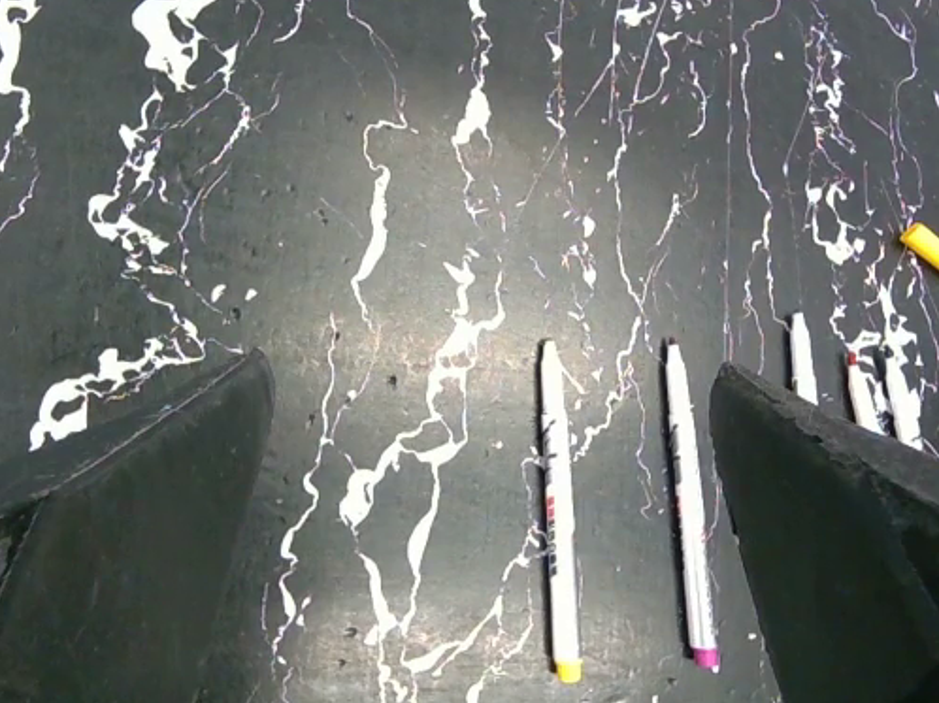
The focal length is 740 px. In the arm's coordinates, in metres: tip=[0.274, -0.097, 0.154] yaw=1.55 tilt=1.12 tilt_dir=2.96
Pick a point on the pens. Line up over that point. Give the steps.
Pens: at (557, 519)
Spot straight below the gripper: (379, 405)
Offset right in the image: about 0.068 m
Offset up in the image: about -0.043 m
Image right, in the arm's axes = (cos(yaw), sin(yaw)) = (cos(1.55), sin(1.55)) = (0.021, 1.000)
Image up, in the arm's axes = (-sin(yaw), cos(yaw)) = (-1.000, 0.021)
Move = offset right * image right + offset up * image up = 0.068 * (0.021, 1.000) + (-0.043) * (-1.000, 0.021) = (0.044, 0.067) m
New position = tip + move = (0.274, -0.097) + (0.044, 0.067) = (0.318, -0.030) m
Length of the move = sqrt(0.044^2 + 0.067^2) = 0.080 m
Lined up before moving (within 0.02 m)? 0.080 >= 0.02, so no
